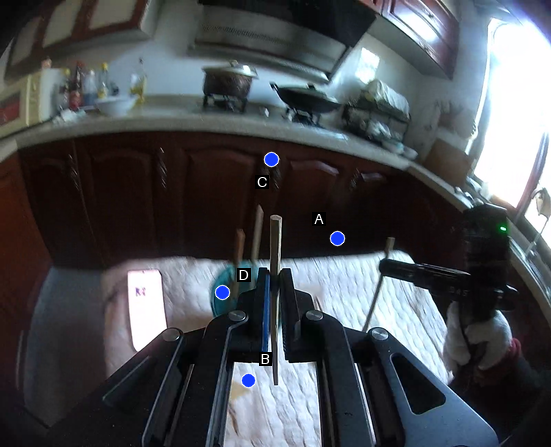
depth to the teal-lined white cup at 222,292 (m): 0.321
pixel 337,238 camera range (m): 1.190
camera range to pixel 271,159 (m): 0.793
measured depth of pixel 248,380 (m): 0.293
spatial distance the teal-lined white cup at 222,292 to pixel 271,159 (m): 0.600
